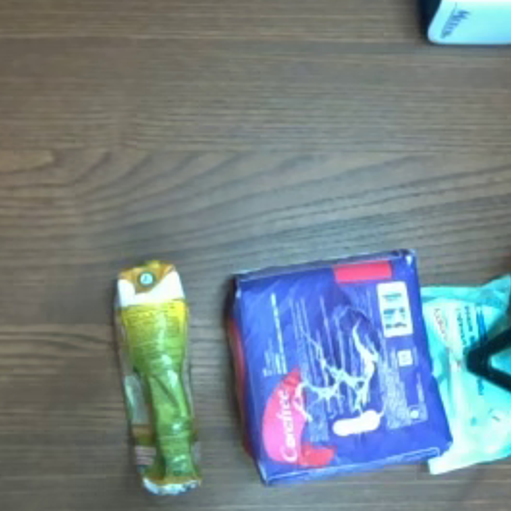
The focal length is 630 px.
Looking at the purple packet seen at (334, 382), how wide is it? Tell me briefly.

Approximately 4.8 inches.

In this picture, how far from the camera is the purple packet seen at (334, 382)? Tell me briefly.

Maybe 14.8 inches.

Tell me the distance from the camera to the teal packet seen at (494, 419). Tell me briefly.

It's 16.3 inches away.

